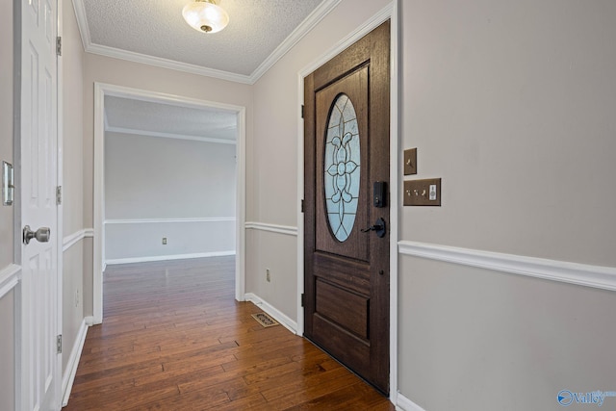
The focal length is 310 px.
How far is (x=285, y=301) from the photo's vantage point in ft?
9.32

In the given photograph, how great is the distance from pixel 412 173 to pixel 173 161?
18.3 feet

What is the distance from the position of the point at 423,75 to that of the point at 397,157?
0.41 m

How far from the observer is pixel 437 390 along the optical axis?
146cm

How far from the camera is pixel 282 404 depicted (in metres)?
1.69

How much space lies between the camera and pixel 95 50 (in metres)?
2.84

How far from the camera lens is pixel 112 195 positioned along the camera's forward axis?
18.4 ft

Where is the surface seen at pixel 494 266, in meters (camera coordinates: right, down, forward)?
(0.73, 0.24, 1.23)

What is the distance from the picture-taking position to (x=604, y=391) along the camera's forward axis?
0.97 m

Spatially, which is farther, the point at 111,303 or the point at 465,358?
the point at 111,303

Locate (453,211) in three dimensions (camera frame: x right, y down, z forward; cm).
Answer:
(65, 3, 139)

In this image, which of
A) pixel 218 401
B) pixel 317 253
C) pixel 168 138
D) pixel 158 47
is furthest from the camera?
pixel 168 138

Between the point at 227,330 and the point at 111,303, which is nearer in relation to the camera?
the point at 227,330

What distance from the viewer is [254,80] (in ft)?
11.4

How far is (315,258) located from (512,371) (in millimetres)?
1420

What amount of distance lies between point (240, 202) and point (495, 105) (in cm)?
270

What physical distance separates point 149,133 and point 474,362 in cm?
616

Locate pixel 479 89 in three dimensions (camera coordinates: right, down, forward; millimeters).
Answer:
(714, -484, 1302)

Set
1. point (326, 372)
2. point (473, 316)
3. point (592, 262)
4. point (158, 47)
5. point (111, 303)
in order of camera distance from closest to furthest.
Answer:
point (592, 262) < point (473, 316) < point (326, 372) < point (158, 47) < point (111, 303)

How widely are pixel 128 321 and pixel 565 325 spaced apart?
3172mm

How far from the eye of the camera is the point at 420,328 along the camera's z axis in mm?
1549

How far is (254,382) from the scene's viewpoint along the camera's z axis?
1.90 m

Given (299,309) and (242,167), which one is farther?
(242,167)
